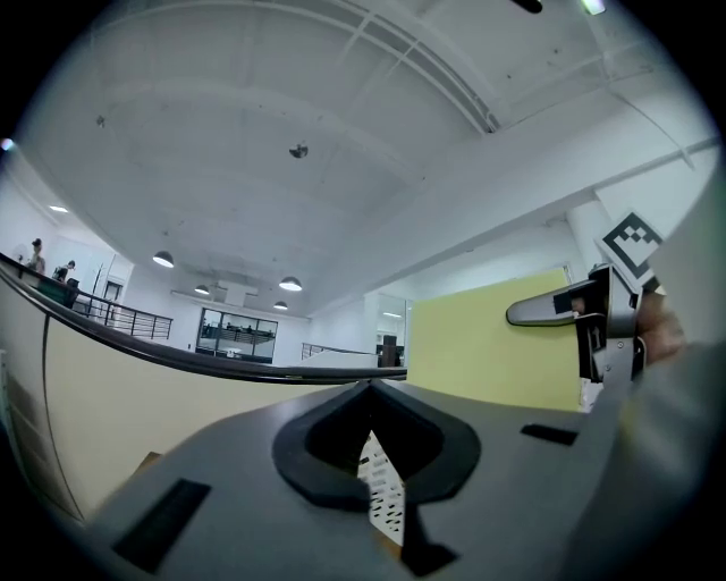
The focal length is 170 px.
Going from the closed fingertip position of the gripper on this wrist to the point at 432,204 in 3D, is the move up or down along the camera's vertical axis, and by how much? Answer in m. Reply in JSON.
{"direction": "up", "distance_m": 1.180}

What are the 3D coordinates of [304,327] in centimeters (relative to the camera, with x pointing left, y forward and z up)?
(230.3, 619.7, -132.9)

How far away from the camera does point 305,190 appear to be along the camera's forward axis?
8.557ft

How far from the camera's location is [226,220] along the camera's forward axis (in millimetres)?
3150

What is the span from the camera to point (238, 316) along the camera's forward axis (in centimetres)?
542.5

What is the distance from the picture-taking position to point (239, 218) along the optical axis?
314.6 centimetres

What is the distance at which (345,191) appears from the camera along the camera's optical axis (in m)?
2.653

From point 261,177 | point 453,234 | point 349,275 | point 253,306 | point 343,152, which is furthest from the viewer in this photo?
point 253,306

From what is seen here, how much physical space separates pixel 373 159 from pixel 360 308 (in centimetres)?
285.6

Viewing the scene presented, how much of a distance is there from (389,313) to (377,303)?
2.147 ft

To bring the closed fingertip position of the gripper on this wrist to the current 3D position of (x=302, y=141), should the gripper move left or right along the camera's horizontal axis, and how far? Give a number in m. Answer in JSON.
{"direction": "left", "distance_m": 0.847}

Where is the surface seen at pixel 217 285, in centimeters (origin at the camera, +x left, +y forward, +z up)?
(503.7, 474.7, 23.7)

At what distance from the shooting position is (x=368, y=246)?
3205 mm

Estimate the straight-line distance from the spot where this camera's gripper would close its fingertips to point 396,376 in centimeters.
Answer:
60.3

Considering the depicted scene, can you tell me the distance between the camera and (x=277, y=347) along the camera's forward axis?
18.477 ft

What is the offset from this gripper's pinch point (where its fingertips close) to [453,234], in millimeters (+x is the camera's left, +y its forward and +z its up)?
(-923, 1541, 671)

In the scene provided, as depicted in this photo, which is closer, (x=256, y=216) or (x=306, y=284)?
(x=256, y=216)

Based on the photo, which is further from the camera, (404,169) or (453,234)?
(404,169)

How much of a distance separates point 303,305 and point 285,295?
30.85 inches

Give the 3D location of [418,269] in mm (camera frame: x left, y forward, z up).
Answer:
(-702, 2219, 306)

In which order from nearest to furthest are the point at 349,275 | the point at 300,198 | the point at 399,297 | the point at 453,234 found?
1. the point at 453,234
2. the point at 300,198
3. the point at 349,275
4. the point at 399,297

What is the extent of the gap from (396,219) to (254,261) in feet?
15.151

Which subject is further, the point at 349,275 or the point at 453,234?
the point at 349,275

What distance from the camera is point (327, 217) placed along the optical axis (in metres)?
3.265

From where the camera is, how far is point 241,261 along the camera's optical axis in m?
4.804

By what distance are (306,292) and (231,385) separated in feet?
20.809

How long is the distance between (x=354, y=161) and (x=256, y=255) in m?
4.014
